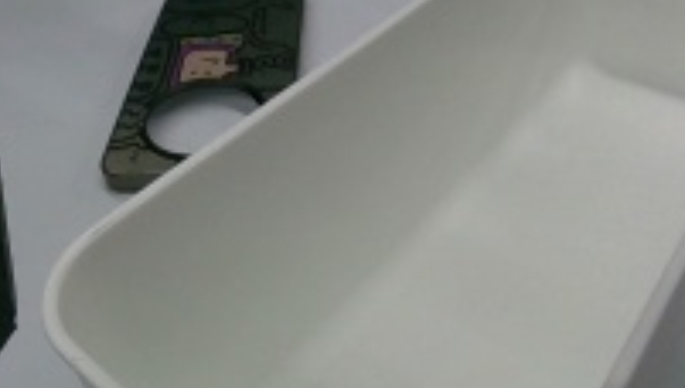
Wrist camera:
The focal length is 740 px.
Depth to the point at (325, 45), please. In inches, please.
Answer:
About 15 inches
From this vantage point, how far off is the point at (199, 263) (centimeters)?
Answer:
About 18 centimeters
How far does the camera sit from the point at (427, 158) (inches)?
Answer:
About 10 inches
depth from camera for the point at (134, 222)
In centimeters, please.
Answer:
About 16 centimeters
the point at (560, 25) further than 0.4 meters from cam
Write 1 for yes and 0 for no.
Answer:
0
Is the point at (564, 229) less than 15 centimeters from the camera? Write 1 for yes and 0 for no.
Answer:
0
